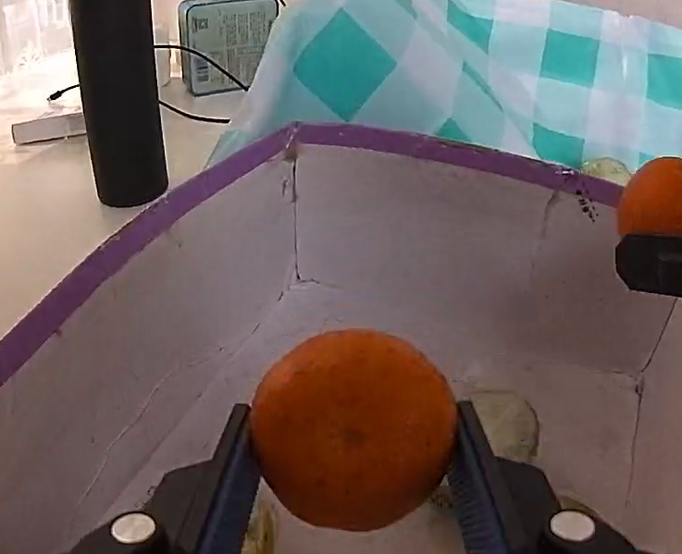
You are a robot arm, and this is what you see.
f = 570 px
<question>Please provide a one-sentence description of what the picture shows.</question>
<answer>A gripper holds an orange, round fruit above an open, pale-sided box with a purple rim, while a black cylindrical object and a checked cloth are visible in the background.</answer>
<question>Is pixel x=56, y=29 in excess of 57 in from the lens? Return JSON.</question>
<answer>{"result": false}</answer>
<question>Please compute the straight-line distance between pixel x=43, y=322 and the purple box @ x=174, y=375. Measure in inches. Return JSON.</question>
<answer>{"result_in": 4}</answer>
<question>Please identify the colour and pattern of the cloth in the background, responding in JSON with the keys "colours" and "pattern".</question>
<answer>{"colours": ["teal", "white"], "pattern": "checked"}</answer>
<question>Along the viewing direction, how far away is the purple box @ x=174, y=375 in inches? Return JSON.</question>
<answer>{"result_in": 12}</answer>
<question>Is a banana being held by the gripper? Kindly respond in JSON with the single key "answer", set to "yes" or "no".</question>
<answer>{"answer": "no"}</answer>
